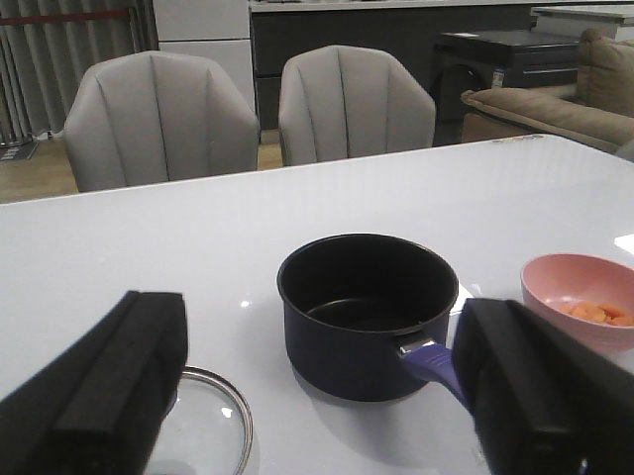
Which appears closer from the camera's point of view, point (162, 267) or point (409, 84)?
point (162, 267)

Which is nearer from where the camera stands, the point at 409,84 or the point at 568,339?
the point at 568,339

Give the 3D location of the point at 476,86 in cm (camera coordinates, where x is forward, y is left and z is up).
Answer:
(214.5, -69.8, 56.7)

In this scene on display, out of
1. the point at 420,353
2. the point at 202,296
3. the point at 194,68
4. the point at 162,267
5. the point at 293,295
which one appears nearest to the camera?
the point at 420,353

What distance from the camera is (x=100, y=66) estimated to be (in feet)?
4.178

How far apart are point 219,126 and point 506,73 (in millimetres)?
1276

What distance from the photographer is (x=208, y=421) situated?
41.8 cm

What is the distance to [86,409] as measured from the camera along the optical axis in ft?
0.235

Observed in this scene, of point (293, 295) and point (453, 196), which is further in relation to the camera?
point (453, 196)

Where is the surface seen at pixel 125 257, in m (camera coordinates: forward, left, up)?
(0.666, 0.263, -0.058)

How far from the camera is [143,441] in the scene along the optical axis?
81 millimetres

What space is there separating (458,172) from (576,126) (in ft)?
2.675

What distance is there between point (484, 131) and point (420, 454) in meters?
1.669

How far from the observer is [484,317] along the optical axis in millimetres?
97

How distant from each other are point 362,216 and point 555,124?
1.118 metres

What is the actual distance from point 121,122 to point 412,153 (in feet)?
2.502

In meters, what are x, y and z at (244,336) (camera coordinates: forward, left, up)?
(0.514, 0.078, -0.128)

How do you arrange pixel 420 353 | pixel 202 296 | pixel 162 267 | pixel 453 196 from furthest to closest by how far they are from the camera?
pixel 453 196 > pixel 162 267 > pixel 202 296 > pixel 420 353

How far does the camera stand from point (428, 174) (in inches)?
36.70

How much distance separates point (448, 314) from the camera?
413 millimetres

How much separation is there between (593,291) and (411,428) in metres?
0.286

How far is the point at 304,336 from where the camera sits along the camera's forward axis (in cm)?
41.6

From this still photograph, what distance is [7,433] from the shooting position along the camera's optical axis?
0.066 m
